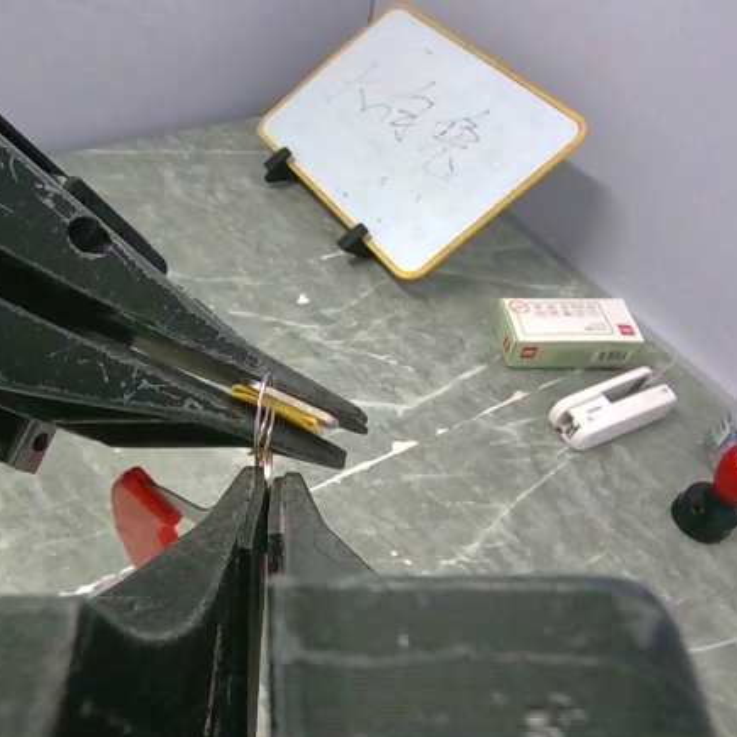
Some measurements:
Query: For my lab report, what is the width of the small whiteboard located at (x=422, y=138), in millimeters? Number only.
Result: 212
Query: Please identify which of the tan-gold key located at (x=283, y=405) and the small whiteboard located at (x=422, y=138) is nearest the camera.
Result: tan-gold key
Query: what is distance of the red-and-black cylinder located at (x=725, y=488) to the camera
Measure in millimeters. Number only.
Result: 445
